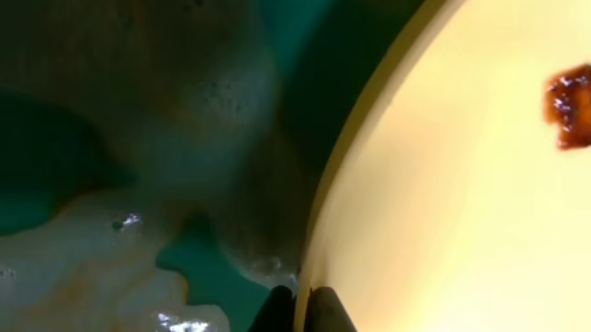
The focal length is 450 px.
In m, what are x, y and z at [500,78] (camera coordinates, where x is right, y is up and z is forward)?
(0.038, 0.016, 0.081)

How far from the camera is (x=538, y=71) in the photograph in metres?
0.08

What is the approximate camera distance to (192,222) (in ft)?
0.30

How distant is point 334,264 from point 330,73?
0.04 metres

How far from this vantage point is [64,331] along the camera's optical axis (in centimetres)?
10.1

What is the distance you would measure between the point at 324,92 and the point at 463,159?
0.03 meters

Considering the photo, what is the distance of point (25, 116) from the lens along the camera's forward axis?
7.5 cm

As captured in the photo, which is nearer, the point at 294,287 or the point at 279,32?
the point at 279,32

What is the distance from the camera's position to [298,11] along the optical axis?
72 mm

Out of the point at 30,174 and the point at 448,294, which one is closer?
the point at 30,174

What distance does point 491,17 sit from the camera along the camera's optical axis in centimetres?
7.5

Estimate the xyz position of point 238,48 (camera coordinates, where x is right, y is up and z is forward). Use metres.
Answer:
(-0.009, 0.020, 0.074)

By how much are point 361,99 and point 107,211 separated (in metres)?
0.05

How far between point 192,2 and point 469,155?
60mm

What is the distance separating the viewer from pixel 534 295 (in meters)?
0.12

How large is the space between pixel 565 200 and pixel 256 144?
7.2 cm

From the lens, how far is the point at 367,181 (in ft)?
0.29

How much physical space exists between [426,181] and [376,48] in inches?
1.19

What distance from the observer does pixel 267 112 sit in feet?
0.26

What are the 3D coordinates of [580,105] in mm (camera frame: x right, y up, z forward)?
(57, 12, 87)
